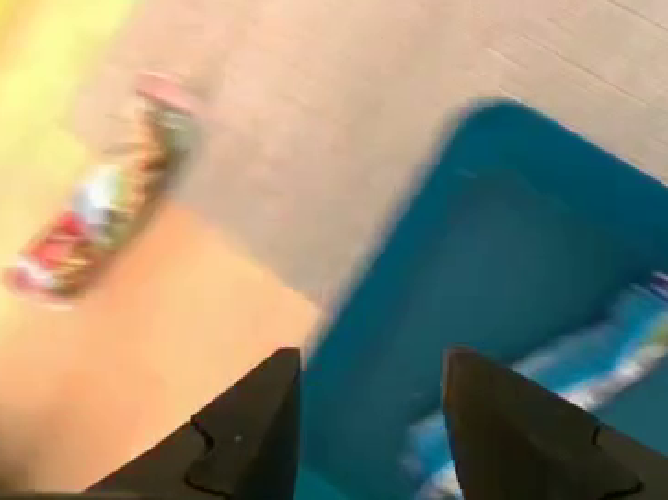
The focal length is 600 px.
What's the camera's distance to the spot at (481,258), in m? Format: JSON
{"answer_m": 0.277}

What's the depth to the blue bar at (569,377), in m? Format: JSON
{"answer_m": 0.260}

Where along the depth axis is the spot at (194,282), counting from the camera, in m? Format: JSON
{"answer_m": 0.299}

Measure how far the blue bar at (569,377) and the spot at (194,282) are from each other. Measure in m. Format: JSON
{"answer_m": 0.180}

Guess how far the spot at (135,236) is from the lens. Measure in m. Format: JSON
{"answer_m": 0.304}

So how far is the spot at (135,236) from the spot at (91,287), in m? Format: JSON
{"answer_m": 0.037}

